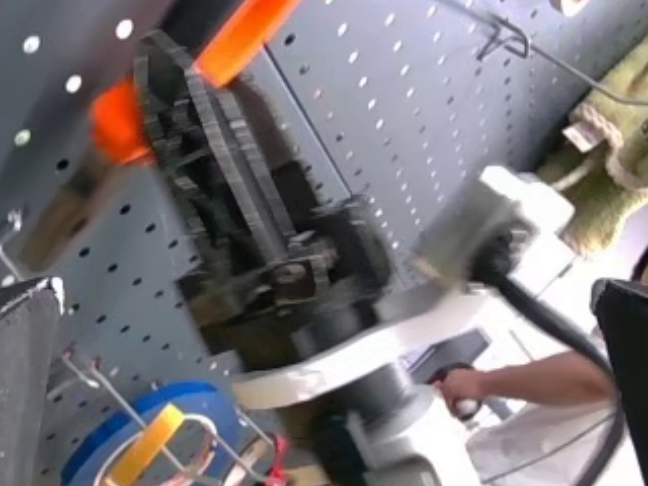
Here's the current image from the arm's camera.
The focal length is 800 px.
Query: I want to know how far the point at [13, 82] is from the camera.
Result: 25.4 centimeters
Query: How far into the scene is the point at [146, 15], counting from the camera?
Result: 28.0 centimeters
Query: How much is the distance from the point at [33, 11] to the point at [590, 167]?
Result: 67.7 centimeters
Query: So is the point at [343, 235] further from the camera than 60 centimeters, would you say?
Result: no
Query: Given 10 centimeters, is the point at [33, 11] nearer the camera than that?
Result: no
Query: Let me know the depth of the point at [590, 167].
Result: 82.1 centimeters
